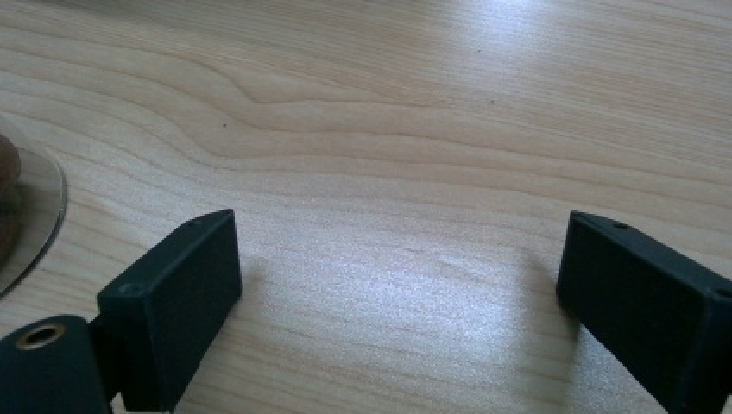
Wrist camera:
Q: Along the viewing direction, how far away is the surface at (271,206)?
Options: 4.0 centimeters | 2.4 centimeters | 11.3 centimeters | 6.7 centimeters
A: 11.3 centimeters
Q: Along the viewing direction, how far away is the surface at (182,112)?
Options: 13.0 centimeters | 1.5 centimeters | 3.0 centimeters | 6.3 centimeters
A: 13.0 centimeters
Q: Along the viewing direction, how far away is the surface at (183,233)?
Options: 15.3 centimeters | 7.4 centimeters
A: 7.4 centimeters
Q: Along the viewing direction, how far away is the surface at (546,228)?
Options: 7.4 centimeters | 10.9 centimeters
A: 10.9 centimeters
